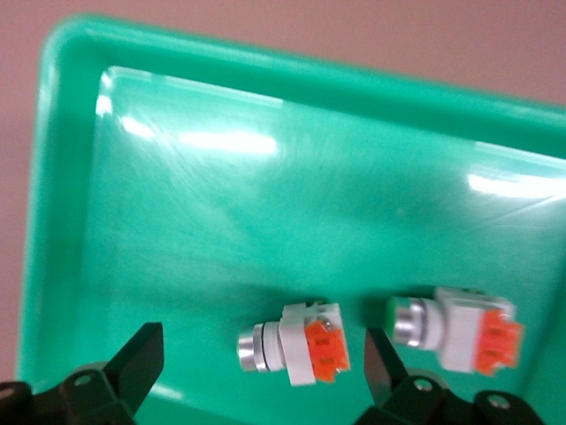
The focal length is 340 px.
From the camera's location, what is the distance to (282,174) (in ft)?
0.673

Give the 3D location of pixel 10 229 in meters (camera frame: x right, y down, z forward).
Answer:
(-0.187, 0.009, 0.230)

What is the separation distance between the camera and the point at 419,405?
0.095 m

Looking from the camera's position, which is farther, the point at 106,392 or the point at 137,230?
the point at 137,230

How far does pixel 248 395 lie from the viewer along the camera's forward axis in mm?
231

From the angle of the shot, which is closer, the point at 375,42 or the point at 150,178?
the point at 375,42

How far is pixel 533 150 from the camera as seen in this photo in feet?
0.609

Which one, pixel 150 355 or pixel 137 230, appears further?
pixel 137 230

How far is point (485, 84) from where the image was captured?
18.6 cm

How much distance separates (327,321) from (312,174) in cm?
8.4

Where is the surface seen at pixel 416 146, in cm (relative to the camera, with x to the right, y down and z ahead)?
(7.4, -4.0, 19.4)

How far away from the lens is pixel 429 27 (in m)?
0.185

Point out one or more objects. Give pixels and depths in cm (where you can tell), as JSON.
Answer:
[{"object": "green tray", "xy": [266, 203], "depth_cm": 20.9}, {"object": "orange band", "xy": [327, 351]}]

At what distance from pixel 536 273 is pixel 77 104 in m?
0.287

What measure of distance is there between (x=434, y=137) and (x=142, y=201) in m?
0.180

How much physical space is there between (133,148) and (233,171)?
65mm

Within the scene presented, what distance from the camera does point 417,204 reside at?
19.9 centimetres

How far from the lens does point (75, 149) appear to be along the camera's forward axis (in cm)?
20.8
